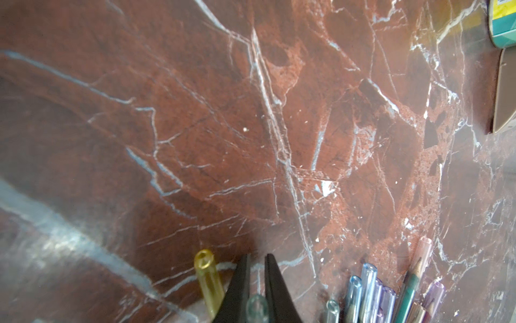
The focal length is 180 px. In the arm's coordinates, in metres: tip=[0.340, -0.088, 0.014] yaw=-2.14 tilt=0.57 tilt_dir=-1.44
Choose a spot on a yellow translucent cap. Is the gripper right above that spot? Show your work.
Yellow translucent cap: at (208, 275)
Spot straight below the gripper: (253, 259)
Error right in the image ≈ -0.025 m
Error up in the image ≈ 0.003 m
Image right, in the arm's axes = (cos(yaw), sin(yaw)) = (cos(-2.14), sin(-2.14)) = (-0.539, -0.842)
Image up, in the arm's axes = (-sin(yaw), cos(yaw)) = (0.842, -0.539)
Move = error right × image right + error up × image up = -0.025 × (-0.539, -0.842) + 0.003 × (0.842, -0.539) = (0.016, 0.019) m
New position = tip + move = (0.340, -0.088) + (0.016, 0.019) = (0.356, -0.069) m
Length of the move = √(0.016² + 0.019²) = 0.025 m
Lined up (within 0.02 m)? 0.025 ≥ 0.02, so no
